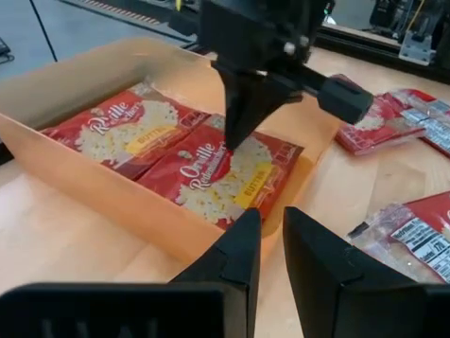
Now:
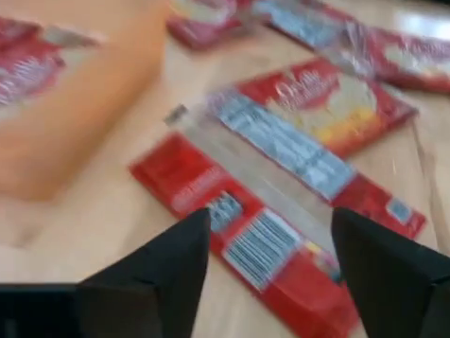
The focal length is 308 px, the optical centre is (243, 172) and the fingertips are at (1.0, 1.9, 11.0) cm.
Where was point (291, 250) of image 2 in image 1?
out of view
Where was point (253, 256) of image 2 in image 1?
out of view
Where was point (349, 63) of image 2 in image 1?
out of view
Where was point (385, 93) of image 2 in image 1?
out of view
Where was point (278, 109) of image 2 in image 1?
out of view
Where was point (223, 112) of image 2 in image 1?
[406, 237]
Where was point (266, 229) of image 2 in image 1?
out of view
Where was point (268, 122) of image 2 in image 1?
out of view
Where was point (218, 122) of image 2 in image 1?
[404, 247]
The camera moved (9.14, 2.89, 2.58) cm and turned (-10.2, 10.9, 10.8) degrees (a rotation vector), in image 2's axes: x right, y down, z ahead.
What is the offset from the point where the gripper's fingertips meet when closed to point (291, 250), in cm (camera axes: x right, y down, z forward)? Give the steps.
Same point in image 1: out of view, so can't triangulate
Depth by eye ≈ 15.9 cm
Right of the camera = (x - centre x) · depth / focal length = (291 - 243) · 15.9 / 308 = 2.5 cm
Down from the camera = (y - centre y) · depth / focal length = (250 - 172) · 15.9 / 308 = 4.0 cm
Offset = (right, down, depth) - fingertips = (2.5, 4.0, 15.9) - (1.0, 1.9, 11.0) = (1.5, 2.1, 4.9) cm
Would closing now pinch that exact spot? no
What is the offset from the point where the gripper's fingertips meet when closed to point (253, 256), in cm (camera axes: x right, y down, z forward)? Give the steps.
Same point in image 1: out of view, so can't triangulate
Depth by eye ≈ 15.6 cm
Right of the camera = (x - centre x) · depth / focal length = (253 - 243) · 15.6 / 308 = 0.5 cm
Down from the camera = (y - centre y) · depth / focal length = (256 - 172) · 15.6 / 308 = 4.3 cm
Offset = (right, down, depth) - fingertips = (0.5, 4.3, 15.6) - (1.0, 1.9, 11.0) = (-0.5, 2.4, 4.6) cm
Would closing now pinch that exact spot? no
